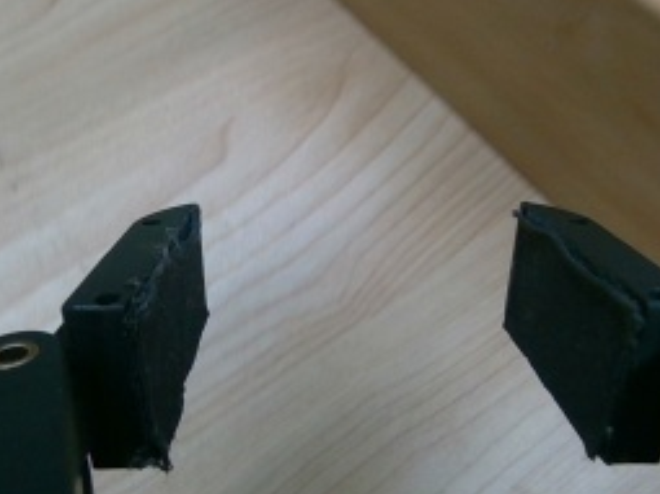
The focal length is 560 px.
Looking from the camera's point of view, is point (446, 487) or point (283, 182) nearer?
point (446, 487)

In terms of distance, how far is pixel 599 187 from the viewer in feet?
0.547

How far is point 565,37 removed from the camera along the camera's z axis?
0.487 feet

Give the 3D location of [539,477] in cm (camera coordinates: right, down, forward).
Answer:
(5.6, 6.2, 15.0)

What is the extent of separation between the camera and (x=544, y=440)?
0.506 ft

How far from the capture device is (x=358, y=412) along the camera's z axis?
15.4 cm

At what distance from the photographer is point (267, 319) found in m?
0.164

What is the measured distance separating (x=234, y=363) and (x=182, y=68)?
0.367 feet

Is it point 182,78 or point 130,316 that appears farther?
point 182,78

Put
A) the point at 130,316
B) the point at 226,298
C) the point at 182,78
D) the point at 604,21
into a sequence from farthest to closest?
the point at 182,78, the point at 226,298, the point at 604,21, the point at 130,316

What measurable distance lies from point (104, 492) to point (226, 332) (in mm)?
52

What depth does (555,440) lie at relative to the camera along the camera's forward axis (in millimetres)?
154

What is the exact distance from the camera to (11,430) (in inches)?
2.43

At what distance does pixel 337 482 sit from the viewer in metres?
0.146

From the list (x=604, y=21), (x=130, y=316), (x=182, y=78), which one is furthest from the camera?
(x=182, y=78)

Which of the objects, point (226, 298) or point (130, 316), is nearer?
point (130, 316)

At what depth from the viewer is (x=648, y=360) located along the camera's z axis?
0.228 ft

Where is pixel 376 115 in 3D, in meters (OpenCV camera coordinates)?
(0.016, -0.047, 0.200)

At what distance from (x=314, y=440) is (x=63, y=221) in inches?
4.04

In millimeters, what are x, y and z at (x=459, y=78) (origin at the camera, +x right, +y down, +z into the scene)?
(43, -57, 191)

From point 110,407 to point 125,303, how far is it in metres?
0.016

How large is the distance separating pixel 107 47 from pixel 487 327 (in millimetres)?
167

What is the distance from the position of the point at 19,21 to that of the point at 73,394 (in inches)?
7.60
